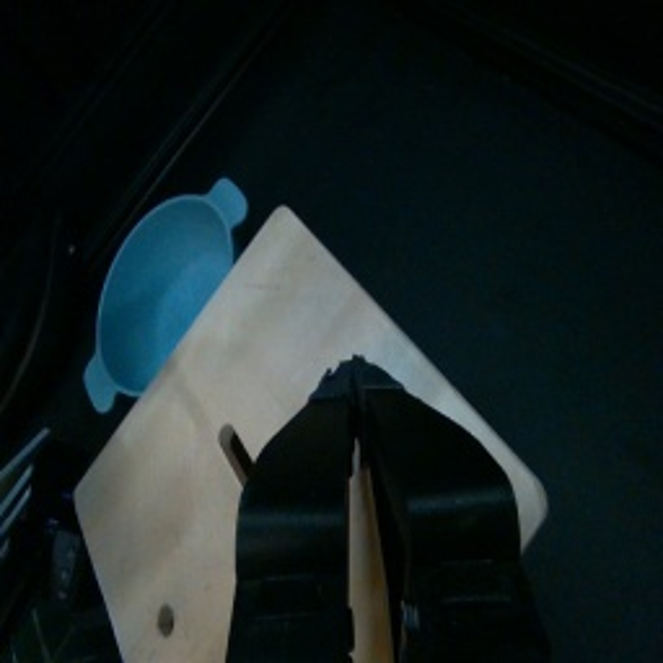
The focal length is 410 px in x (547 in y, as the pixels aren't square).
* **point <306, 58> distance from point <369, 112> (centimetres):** 10.5
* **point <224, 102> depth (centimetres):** 45.1
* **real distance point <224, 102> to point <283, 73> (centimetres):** 7.7
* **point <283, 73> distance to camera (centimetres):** 42.1
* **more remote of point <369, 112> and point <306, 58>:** point <306, 58>
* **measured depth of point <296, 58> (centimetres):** 42.1
